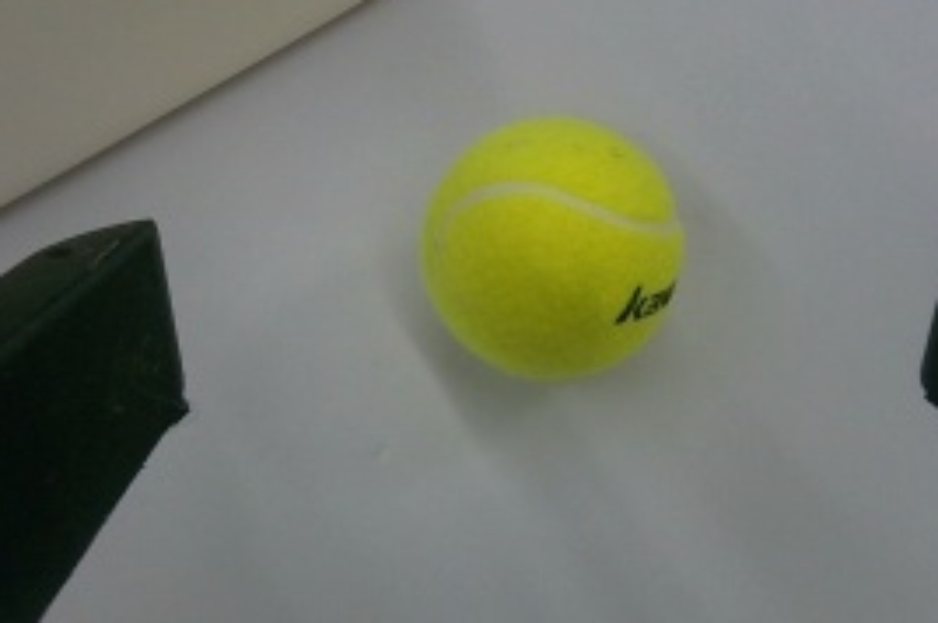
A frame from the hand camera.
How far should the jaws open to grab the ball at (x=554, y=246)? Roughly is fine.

6 cm

